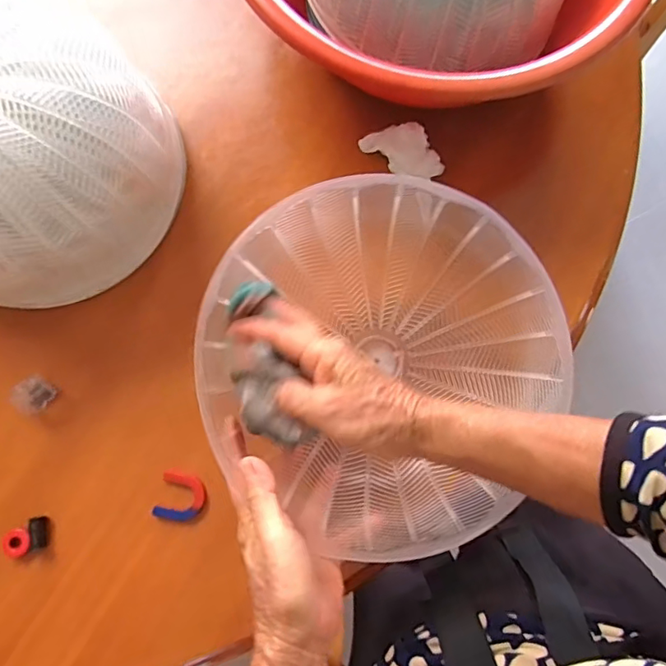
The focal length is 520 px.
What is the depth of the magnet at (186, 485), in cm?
43.1
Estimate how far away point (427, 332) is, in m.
0.344
